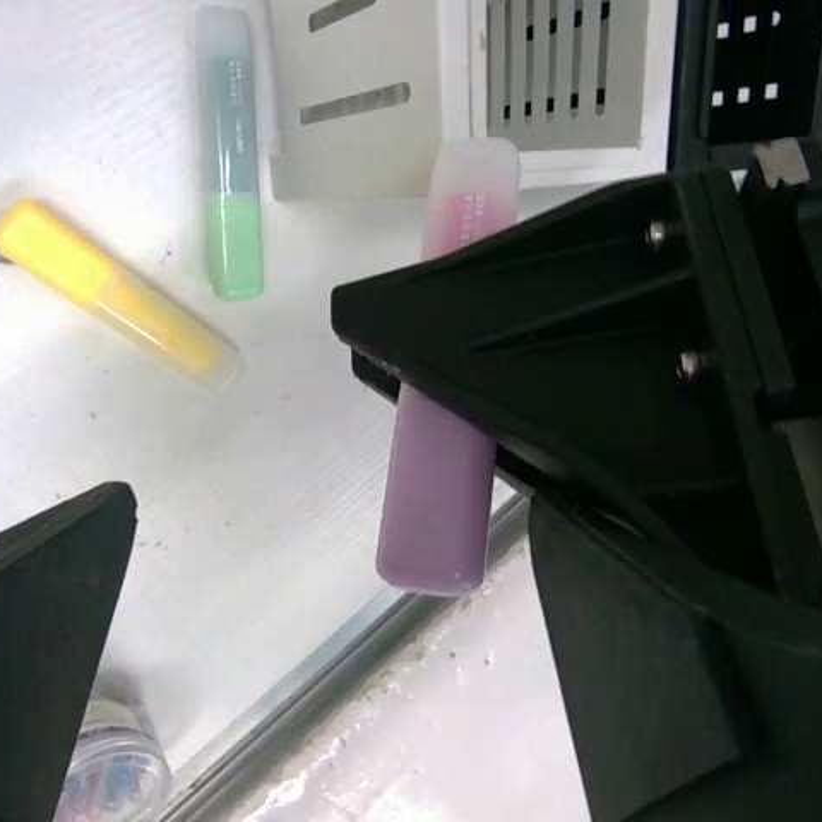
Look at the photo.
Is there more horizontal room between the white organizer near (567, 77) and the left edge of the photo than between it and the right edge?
Yes
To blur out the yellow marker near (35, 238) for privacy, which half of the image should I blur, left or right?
Left
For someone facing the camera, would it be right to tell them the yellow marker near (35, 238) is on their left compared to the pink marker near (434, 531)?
No
